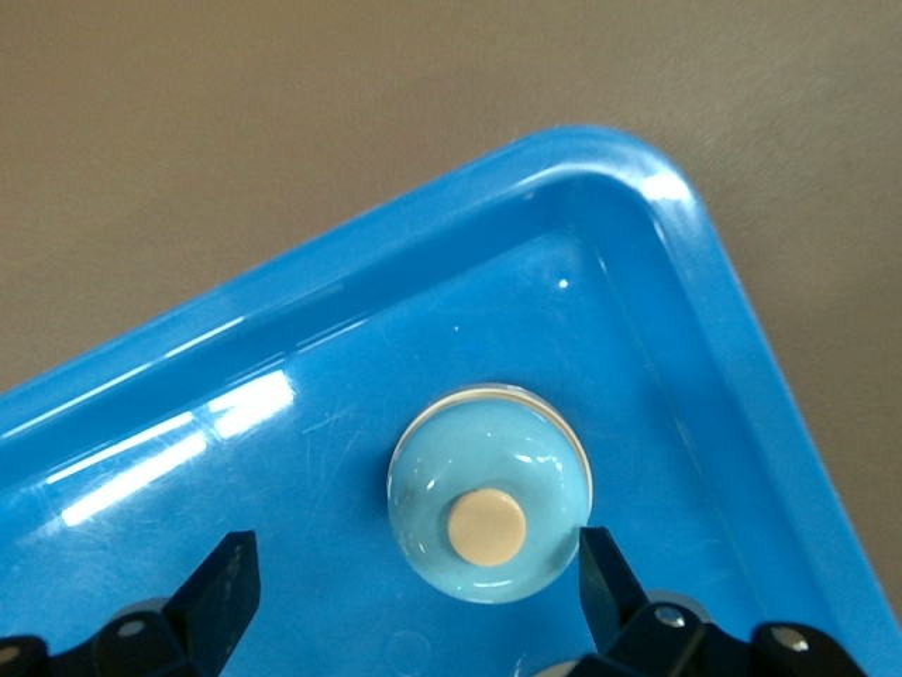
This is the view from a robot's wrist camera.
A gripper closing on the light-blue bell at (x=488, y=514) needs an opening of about 6 cm.
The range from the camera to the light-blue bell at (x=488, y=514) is 14 cm.
